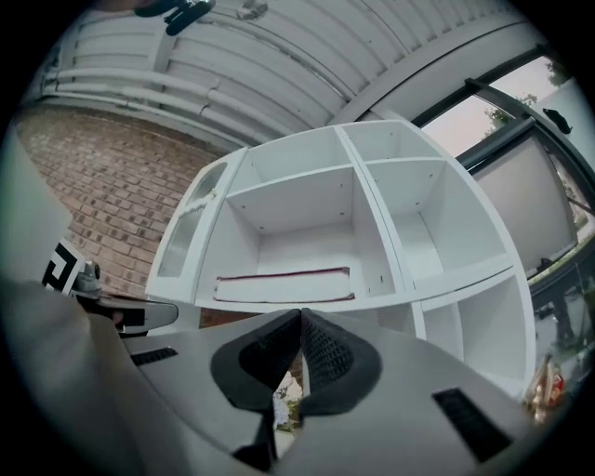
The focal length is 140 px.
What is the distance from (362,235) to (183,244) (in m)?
0.543

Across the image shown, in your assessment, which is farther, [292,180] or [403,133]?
[403,133]

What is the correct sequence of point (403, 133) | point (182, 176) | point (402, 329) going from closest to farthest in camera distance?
point (402, 329) → point (403, 133) → point (182, 176)

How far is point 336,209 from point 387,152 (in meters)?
0.438

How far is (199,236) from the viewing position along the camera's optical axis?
0.337 m

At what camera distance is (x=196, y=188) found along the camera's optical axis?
21.45 inches

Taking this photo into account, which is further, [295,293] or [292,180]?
[292,180]

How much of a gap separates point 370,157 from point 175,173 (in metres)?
1.274

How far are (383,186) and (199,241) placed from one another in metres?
0.556

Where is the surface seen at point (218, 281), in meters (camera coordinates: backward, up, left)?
(-0.285, -0.096, 0.184)

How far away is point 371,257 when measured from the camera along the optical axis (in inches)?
12.43

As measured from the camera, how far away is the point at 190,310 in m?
0.466

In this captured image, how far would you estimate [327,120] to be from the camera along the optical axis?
51.06 inches

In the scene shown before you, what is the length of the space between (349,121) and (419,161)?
4.311 ft

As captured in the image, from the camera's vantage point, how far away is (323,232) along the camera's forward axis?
549 mm

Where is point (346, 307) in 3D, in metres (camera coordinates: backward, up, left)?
(-0.188, -0.100, -0.068)

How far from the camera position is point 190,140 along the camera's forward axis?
3.139ft

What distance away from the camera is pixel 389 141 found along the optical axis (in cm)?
51.2

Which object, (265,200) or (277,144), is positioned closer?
(265,200)

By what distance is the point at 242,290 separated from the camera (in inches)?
10.13

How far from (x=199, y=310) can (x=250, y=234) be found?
1.387ft

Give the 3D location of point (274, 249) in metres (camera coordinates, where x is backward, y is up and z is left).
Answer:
(-0.577, -0.046, 0.104)

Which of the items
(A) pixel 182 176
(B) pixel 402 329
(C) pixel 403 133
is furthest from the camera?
(A) pixel 182 176
